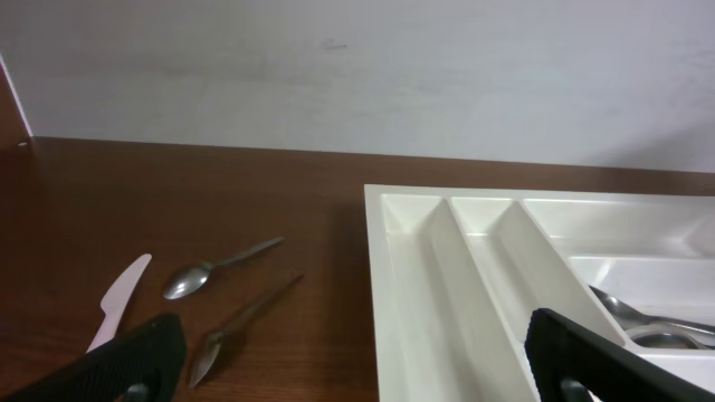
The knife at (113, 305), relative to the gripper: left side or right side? Left, as far as I can tell.
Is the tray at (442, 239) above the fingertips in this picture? Yes.
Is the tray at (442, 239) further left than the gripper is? No.
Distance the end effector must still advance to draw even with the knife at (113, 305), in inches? 6.6 inches ahead.
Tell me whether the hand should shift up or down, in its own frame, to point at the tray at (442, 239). To aim directly at the tray at (442, 239), the end effector must shift, in its own frame, down.
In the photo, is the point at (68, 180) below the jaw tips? No.
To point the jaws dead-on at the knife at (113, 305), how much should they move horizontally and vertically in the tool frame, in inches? Shift 8.3 inches to the left and 5.7 inches down.
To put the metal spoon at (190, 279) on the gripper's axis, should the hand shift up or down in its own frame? Go down.
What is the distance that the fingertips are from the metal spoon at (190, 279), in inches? roughly 10.9 inches
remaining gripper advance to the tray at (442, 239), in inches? That'd be 10.6 inches.
